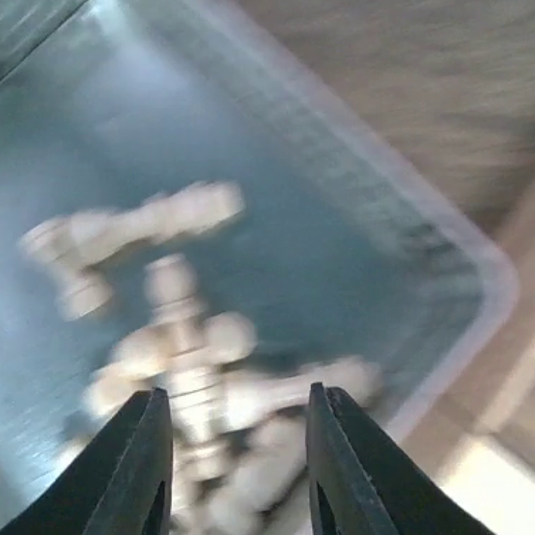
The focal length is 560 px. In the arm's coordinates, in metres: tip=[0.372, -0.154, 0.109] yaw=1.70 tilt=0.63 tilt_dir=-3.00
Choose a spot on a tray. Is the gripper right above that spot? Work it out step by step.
Tray: at (84, 75)
Going straight down, the gripper lands at: (242, 381)
Offset right in the picture ≈ -0.058 m
Offset up in the picture ≈ 0.108 m
Picture right, in the arm's axes = (cos(yaw), sin(yaw)) = (cos(1.70), sin(1.70)) = (-0.129, 0.992)
Picture up, in the arm's axes = (-sin(yaw), cos(yaw)) = (-0.992, -0.129)
Move = offset right × picture right + offset up × picture up = -0.058 × (-0.129, 0.992) + 0.108 × (-0.992, -0.129) = (-0.100, -0.071) m
Target = tip + move = (0.372, -0.154) + (-0.100, -0.071) = (0.272, -0.225) m
Distance to move = √((-0.100)² + (-0.071)²) = 0.123 m
Lined up (within 0.02 m)? 0.123 ≥ 0.02, so no
